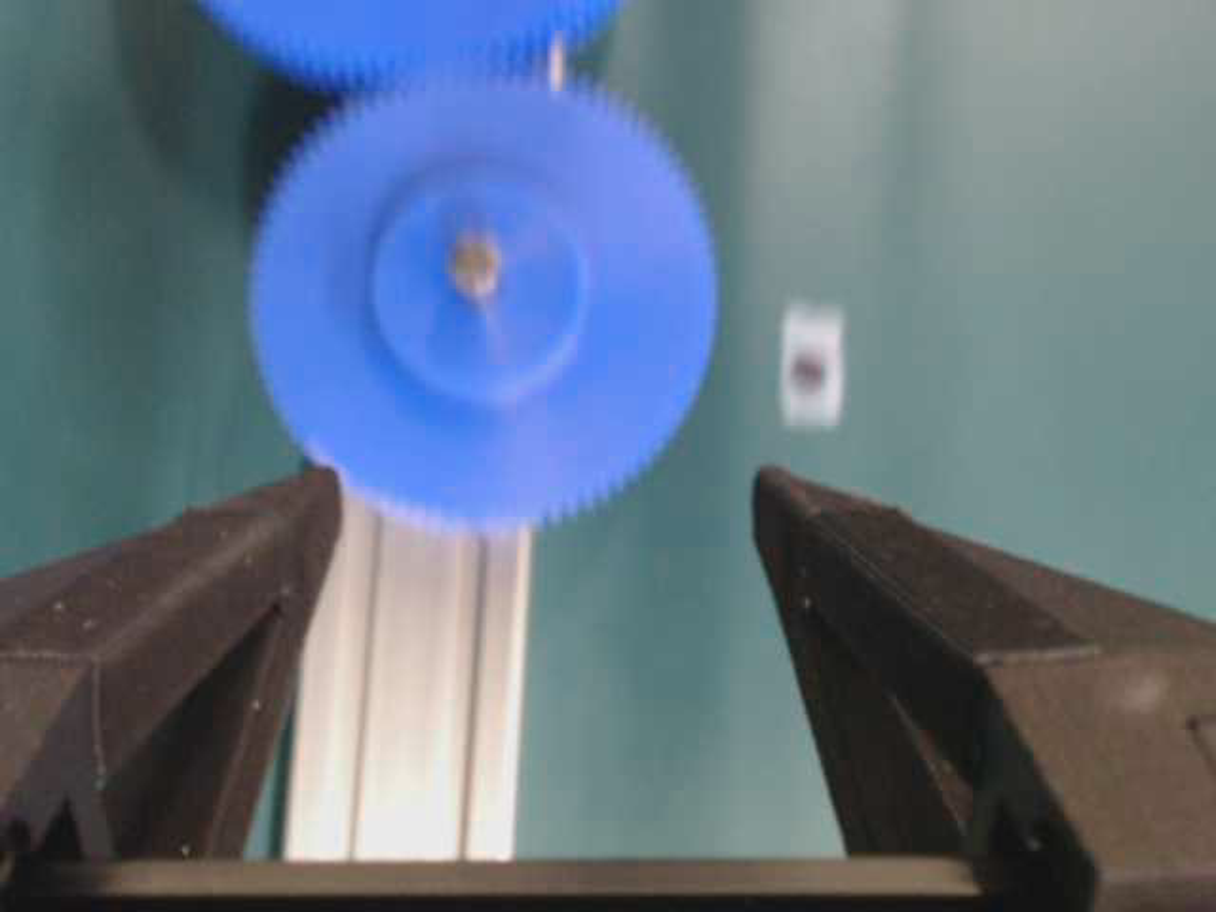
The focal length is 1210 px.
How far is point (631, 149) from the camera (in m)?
0.32
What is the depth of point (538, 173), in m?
0.32
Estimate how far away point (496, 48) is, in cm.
32.4
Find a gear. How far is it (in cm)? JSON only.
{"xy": [483, 289], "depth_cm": 28.6}
